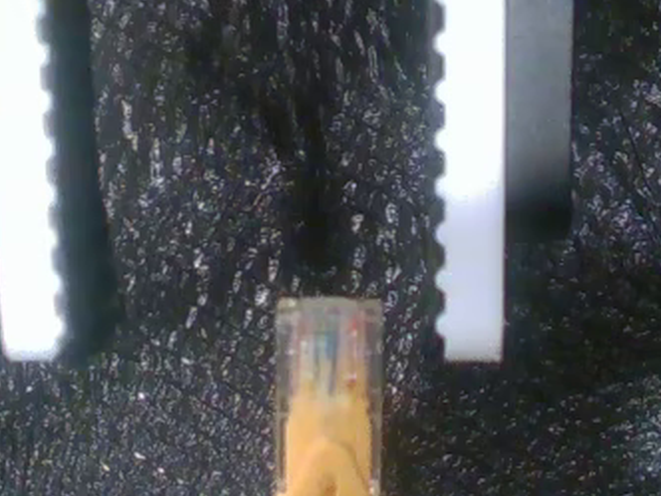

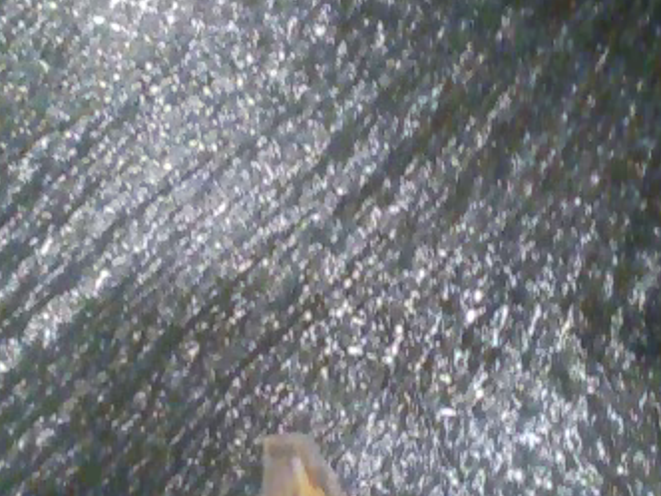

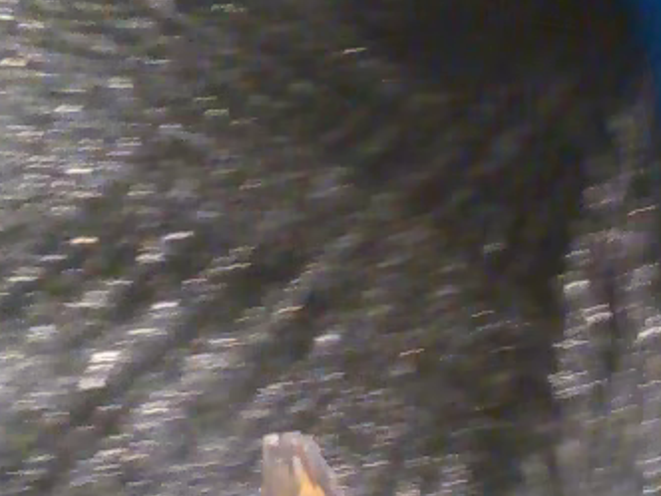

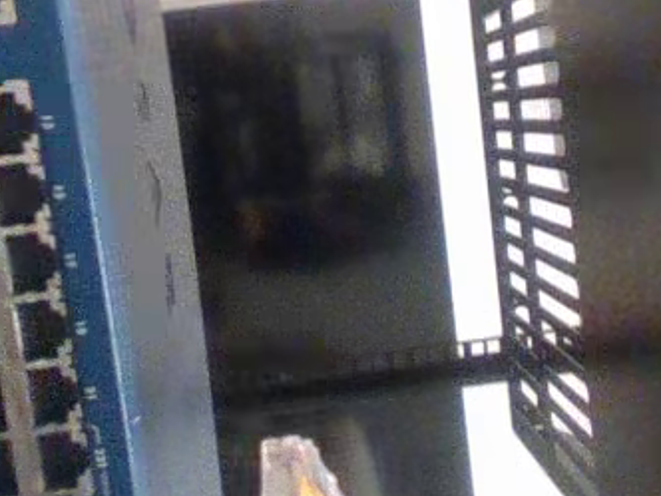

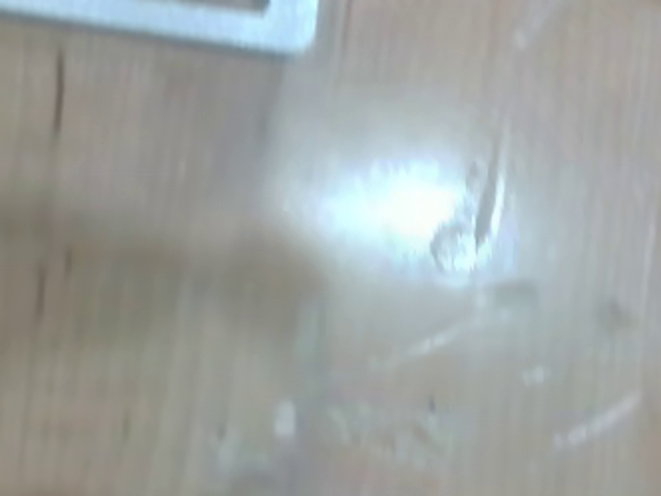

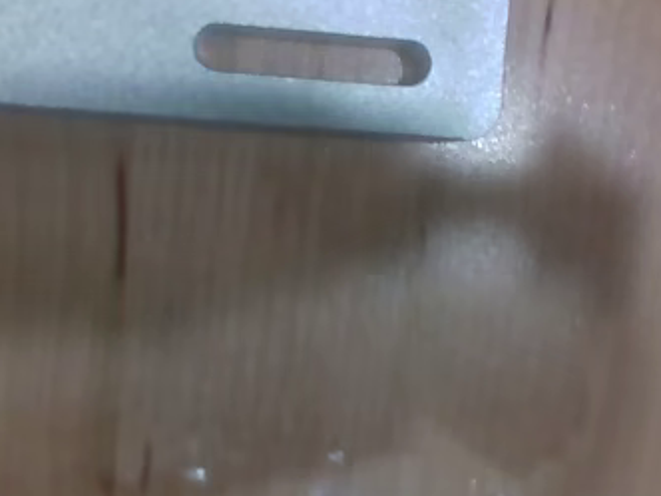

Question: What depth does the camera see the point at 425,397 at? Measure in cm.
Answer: 17.5 centimeters

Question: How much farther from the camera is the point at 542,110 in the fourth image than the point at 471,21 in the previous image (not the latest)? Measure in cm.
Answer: 25.0 centimeters

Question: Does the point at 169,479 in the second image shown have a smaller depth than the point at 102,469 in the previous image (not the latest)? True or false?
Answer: false

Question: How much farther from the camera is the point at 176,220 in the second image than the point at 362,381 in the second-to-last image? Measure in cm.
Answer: 10.1 centimeters

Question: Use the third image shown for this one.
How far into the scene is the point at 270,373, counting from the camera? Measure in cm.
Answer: 32.5 centimeters

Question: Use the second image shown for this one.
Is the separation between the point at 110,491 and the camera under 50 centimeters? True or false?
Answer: true

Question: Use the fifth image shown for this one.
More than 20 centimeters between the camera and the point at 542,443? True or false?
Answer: true

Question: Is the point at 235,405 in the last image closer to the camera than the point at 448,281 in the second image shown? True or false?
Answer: true

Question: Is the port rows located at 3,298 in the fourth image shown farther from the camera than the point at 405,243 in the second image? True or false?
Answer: false

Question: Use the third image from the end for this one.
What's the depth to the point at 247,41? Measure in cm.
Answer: 74.5 centimeters

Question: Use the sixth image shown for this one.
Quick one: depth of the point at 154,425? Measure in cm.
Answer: 17.1 centimeters

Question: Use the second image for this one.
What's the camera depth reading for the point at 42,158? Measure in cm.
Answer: 36.6 centimeters

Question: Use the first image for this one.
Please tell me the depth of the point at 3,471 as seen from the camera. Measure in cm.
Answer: 43.4 centimeters

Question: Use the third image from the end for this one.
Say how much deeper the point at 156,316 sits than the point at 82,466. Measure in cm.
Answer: 6.3 centimeters

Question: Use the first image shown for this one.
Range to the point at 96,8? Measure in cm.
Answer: 45.0 centimeters

